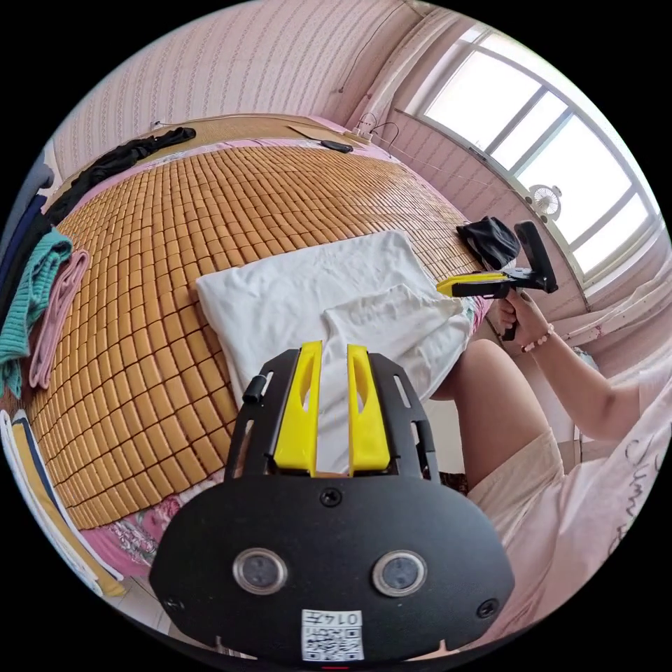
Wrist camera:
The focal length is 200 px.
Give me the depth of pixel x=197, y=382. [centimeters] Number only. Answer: 21.2
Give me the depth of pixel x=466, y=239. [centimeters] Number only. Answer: 67.8
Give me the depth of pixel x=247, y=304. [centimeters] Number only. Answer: 27.2
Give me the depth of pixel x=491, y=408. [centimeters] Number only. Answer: 34.5
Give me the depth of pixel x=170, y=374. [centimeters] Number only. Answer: 19.9
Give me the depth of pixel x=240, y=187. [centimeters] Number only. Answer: 37.8
